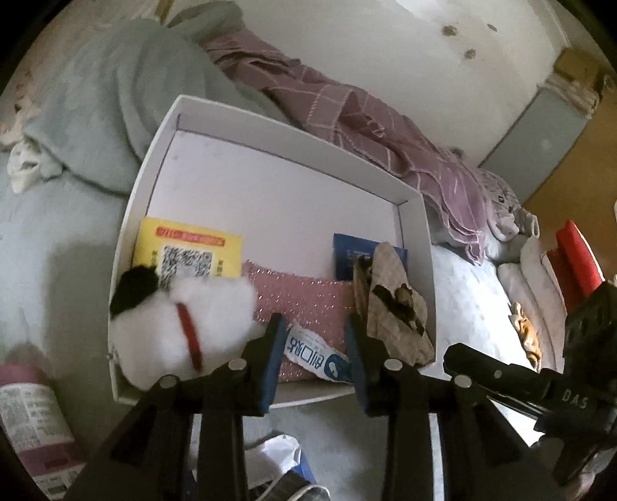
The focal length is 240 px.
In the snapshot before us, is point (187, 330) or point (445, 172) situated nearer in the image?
point (187, 330)

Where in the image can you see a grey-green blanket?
[116, 96]

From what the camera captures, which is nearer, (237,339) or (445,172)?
(237,339)

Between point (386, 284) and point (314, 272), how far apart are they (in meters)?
0.058

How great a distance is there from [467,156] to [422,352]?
1.514 metres

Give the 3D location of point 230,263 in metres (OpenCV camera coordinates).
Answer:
(-0.051, 0.003, 0.140)

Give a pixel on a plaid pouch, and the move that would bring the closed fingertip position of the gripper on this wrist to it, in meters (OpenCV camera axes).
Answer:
[393, 308], offset (0.055, 0.000, 0.023)

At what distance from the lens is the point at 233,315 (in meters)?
0.108

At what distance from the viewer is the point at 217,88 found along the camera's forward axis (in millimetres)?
166

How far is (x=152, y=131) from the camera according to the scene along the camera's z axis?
14.1 cm

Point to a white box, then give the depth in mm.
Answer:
[293,154], 196 mm

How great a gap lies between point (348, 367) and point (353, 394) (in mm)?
41

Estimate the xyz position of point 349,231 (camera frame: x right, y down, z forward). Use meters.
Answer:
(0.034, -0.025, 0.222)

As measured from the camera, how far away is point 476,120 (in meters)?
0.960

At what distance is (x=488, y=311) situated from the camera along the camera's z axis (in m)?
0.428

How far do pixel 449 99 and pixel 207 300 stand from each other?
1376mm

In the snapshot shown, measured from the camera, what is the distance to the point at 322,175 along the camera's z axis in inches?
8.69

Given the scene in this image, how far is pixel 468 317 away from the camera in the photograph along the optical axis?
356 mm

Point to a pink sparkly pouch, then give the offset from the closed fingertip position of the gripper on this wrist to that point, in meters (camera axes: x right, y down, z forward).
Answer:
[305,297], offset (-0.006, -0.007, 0.034)

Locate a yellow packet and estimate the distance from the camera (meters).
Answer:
(189,251), 0.126 meters

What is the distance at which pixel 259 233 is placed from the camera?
0.564 feet

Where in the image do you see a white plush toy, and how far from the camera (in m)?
(181, 328), 0.088 m
